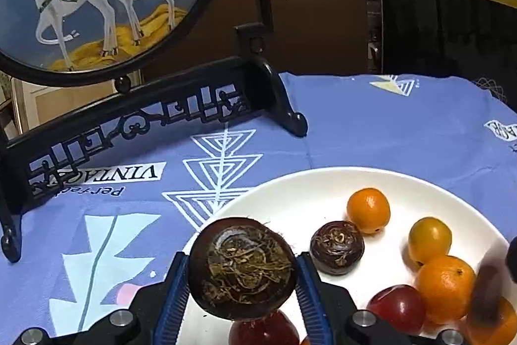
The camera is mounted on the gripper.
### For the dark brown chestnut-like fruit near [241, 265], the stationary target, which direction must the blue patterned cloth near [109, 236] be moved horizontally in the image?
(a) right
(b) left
a

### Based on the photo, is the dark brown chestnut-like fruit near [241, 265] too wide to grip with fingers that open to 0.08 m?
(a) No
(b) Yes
a

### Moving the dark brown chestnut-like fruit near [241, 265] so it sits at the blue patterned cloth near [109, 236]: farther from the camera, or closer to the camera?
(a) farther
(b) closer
a

